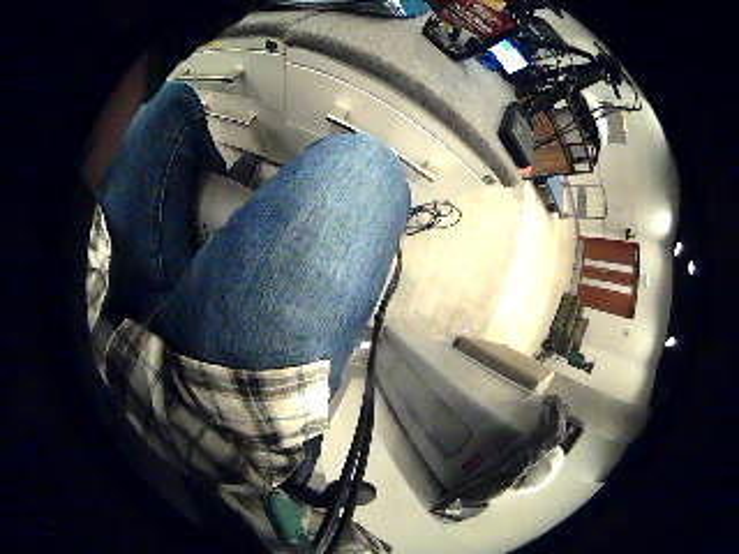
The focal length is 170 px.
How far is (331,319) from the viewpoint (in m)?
0.112

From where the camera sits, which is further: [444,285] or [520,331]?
[520,331]

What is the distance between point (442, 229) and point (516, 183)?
0.648 meters

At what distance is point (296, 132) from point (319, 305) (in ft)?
1.245

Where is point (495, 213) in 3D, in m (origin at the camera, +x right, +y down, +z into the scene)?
(0.821, -0.366, 1.011)

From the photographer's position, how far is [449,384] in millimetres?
379

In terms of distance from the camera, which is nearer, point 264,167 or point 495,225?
point 264,167

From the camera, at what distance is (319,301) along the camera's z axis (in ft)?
0.349

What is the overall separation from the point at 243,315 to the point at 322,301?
0.159 feet

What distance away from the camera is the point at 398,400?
0.482m

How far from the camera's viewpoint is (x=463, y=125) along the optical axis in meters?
0.156

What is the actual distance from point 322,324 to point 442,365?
1.747ft

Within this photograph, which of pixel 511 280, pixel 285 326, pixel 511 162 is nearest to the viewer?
pixel 285 326

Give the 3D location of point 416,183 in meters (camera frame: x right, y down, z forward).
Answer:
(0.089, -0.179, 0.345)

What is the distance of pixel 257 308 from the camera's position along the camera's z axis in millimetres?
86

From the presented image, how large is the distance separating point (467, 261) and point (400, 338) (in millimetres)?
609

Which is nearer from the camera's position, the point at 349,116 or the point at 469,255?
the point at 349,116

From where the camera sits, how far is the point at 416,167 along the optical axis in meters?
0.247

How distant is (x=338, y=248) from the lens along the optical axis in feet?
0.373

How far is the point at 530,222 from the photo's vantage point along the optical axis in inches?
49.98

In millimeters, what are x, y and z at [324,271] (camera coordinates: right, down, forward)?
(-32, 3, 108)

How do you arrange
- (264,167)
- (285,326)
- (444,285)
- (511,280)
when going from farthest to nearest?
(511,280) > (444,285) > (264,167) > (285,326)

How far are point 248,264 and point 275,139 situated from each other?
0.433 meters
